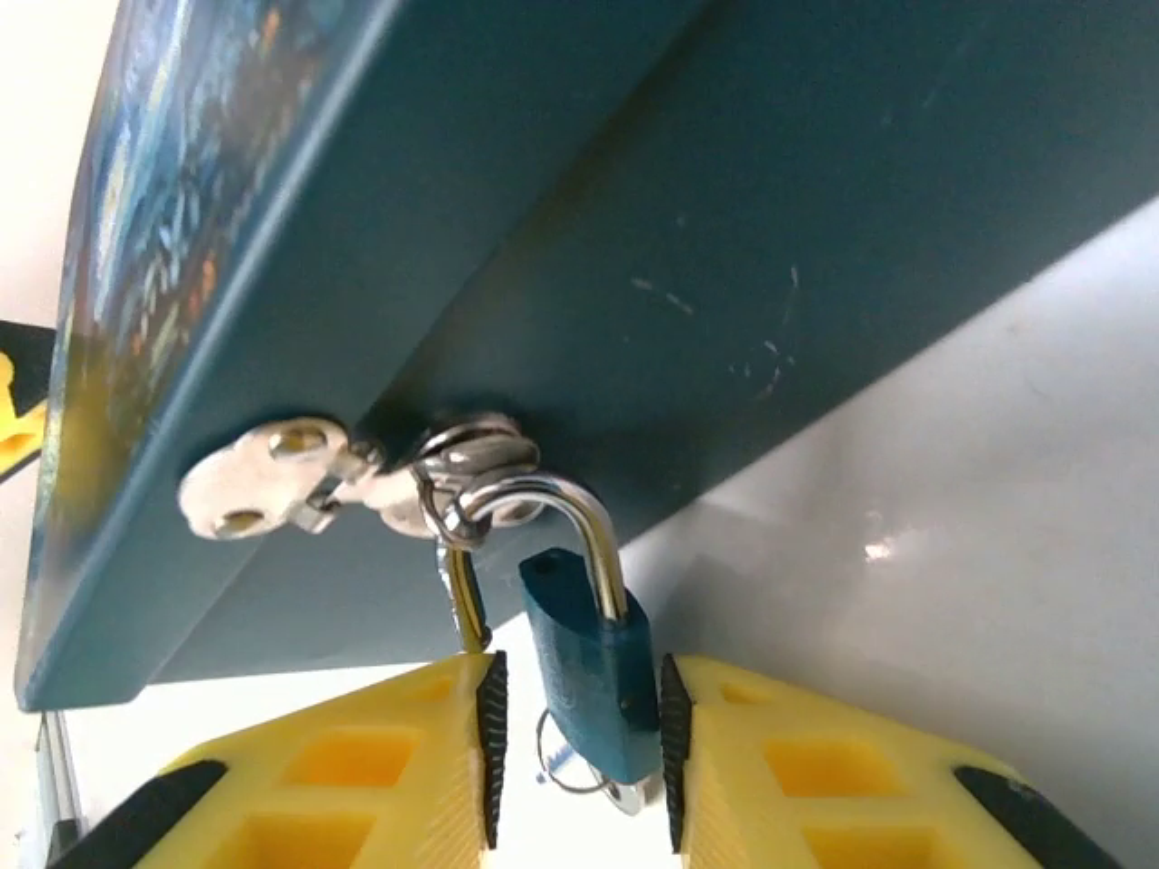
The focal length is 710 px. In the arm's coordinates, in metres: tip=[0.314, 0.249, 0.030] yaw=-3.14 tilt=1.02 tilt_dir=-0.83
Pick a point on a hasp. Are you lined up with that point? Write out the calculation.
Hasp: at (457, 457)
Where the gripper would land if lowered vertically: (586, 689)
Gap right in the image: about 0.013 m, ignoring height (the point only appears left of the landing spot because of the viewpoint)
Gap up in the image: about 0.026 m
Image right, in the arm's axes = (cos(yaw), sin(yaw)) = (cos(-3.14), sin(-3.14)) = (-1.000, -0.002)
Image up, in the arm's axes = (-sin(yaw), cos(yaw)) = (0.002, -1.000)
Move = gap right * image right + gap up * image up = 0.013 * (-1.000, -0.002) + 0.026 * (0.002, -1.000) = (-0.013, -0.026) m
Target = tip + move = (0.314, 0.249) + (-0.013, -0.026) = (0.301, 0.223) m
Length of the move = sqrt((-0.013)^2 + (-0.026)^2) = 0.029 m
Lined up (within 0.02 m)? 0.029 >= 0.02, so no
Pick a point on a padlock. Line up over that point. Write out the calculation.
Padlock: at (589, 661)
Where the gripper would land if lowered vertically: (586, 689)
Gap right in the image: about 0.006 m
Gap up in the image: about 0.005 m
Image right, in the arm's axes = (cos(yaw), sin(yaw)) = (cos(-3.14), sin(-3.14)) = (-1.000, -0.002)
Image up, in the arm's axes = (-sin(yaw), cos(yaw)) = (0.002, -1.000)
Move = gap right * image right + gap up * image up = 0.006 * (-1.000, -0.002) + 0.005 * (0.002, -1.000) = (-0.006, -0.005) m
Target = tip + move = (0.314, 0.249) + (-0.006, -0.005) = (0.308, 0.244) m
Length of the move = sqrt((-0.006)^2 + (-0.005)^2) = 0.008 m
Lined up already (within 0.02 m)? 0.008 < 0.02, so yes
